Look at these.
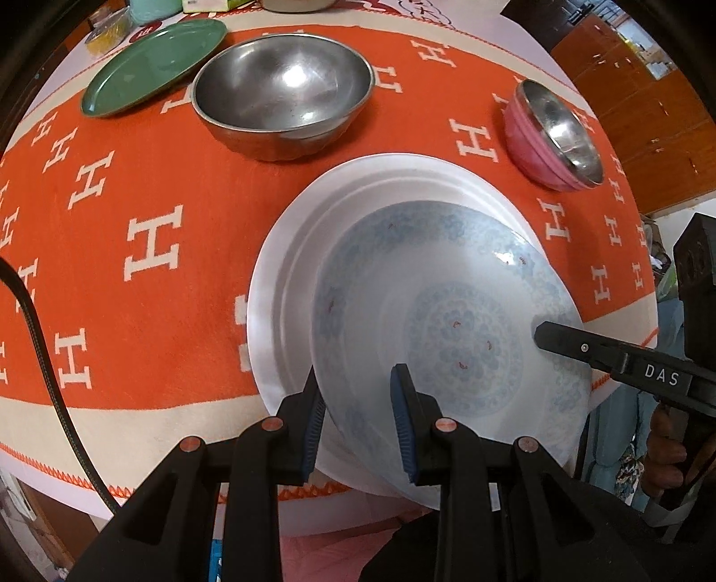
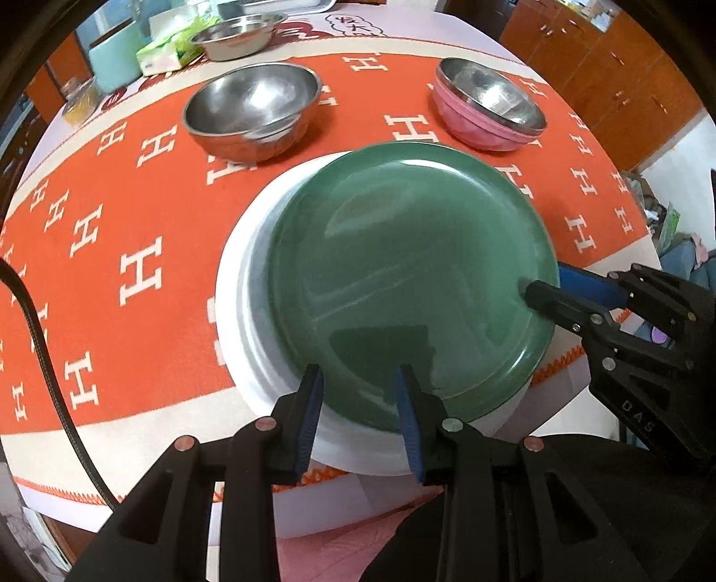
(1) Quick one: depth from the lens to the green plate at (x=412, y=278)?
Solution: Seen from the camera, the green plate at (x=412, y=278) lies at a depth of 6.2 inches.
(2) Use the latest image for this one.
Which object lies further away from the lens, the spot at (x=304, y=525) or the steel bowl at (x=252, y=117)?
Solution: Of the spot at (x=304, y=525) and the steel bowl at (x=252, y=117), the more distant from the viewpoint is the steel bowl at (x=252, y=117).
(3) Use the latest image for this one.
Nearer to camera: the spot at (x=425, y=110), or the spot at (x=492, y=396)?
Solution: For the spot at (x=425, y=110) versus the spot at (x=492, y=396), closer to the camera is the spot at (x=492, y=396).
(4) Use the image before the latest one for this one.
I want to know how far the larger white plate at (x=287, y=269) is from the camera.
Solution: The distance from the camera to the larger white plate at (x=287, y=269) comes out to 5.6 inches.
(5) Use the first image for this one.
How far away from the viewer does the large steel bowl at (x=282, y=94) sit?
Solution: The distance from the camera to the large steel bowl at (x=282, y=94) is 5.6 inches.
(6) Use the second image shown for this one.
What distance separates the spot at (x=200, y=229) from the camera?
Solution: In camera coordinates, the spot at (x=200, y=229) has a depth of 7.1 inches.
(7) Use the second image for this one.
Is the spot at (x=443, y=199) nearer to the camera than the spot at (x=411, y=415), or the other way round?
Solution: Comparing the spot at (x=411, y=415) with the spot at (x=443, y=199), the nearer to the camera is the spot at (x=411, y=415).
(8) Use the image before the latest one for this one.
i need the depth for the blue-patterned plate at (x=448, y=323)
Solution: The distance from the camera to the blue-patterned plate at (x=448, y=323) is 5.9 inches.
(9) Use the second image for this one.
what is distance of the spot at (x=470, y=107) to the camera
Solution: Along the camera's viewing axis, the spot at (x=470, y=107) is 6.8 inches out.
